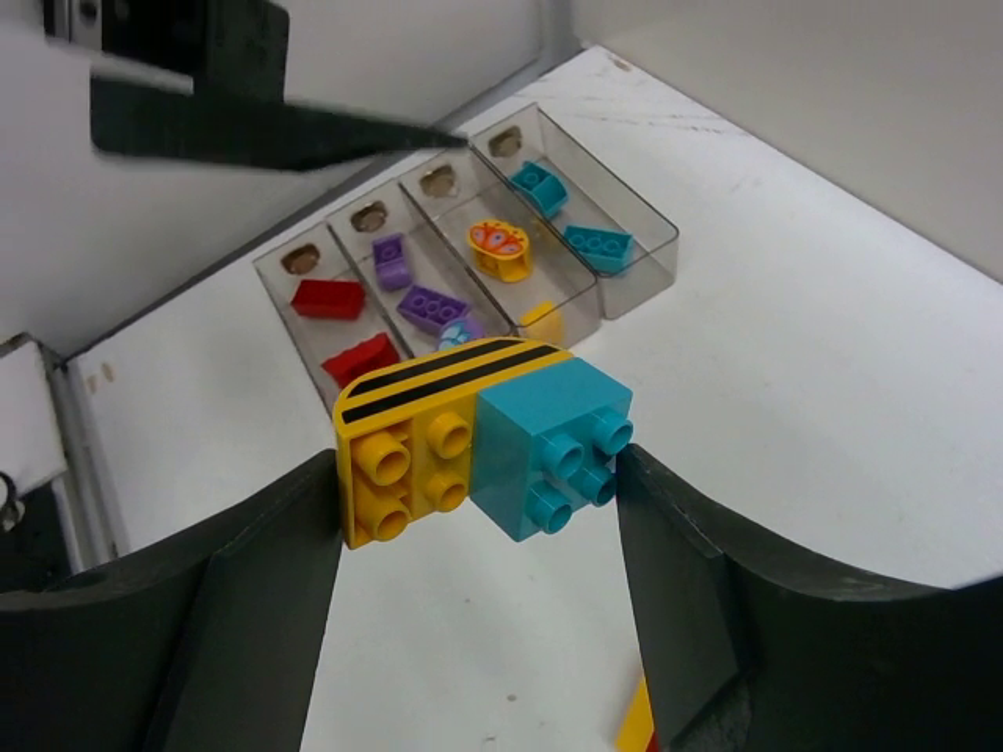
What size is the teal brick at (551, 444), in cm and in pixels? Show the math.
Real span ≈ 3.9 cm
Endpoints: (545, 531), (558, 363)
Span in pixels = √((558 − 545)² + (531 − 363)²) = 169 px
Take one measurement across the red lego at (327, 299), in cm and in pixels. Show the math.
Real span ≈ 6.7 cm
Endpoints: (293, 298), (362, 301)
Span in pixels = √((362 − 293)² + (301 − 298)²) = 69 px
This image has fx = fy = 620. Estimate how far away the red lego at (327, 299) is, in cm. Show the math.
Distance from the camera = focal length × real span ÷ span in pixels = 620 × 6.7 ÷ 69 = 60.2 cm
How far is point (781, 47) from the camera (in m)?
0.536
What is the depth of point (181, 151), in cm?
17.9
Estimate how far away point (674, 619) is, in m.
0.097
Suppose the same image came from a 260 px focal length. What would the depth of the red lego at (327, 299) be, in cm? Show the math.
Distance from the camera = focal length × real span ÷ span in pixels = 260 × 6.7 ÷ 69 = 25.2 cm
